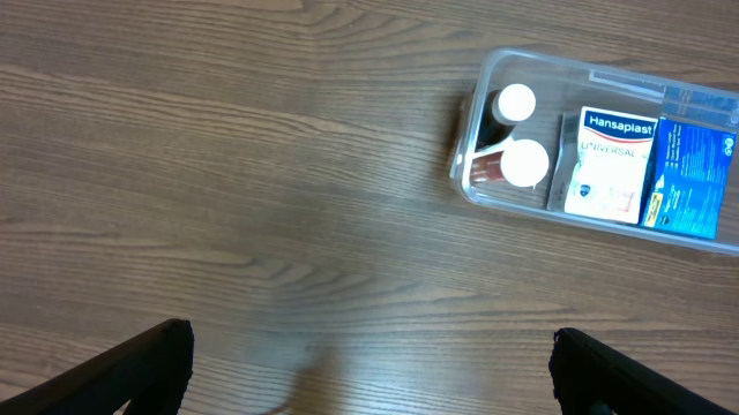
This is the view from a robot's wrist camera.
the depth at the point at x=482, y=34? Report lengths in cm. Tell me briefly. The camera sees the point at x=482, y=34 at a depth of 40.8 centimetres.
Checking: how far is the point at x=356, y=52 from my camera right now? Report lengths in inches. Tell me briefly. From where the picture was taken, the point at x=356, y=52 is about 16.0 inches away.
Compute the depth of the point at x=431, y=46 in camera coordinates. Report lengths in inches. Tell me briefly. In this image, the depth of the point at x=431, y=46 is roughly 16.0 inches.
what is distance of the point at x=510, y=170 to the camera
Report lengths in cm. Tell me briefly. The distance between the lens and the point at x=510, y=170 is 27.5 centimetres.
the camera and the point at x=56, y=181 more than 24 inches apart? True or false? False.
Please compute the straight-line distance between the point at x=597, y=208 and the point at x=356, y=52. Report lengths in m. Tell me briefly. The distance from the point at x=597, y=208 to the point at x=356, y=52 is 0.298 metres.
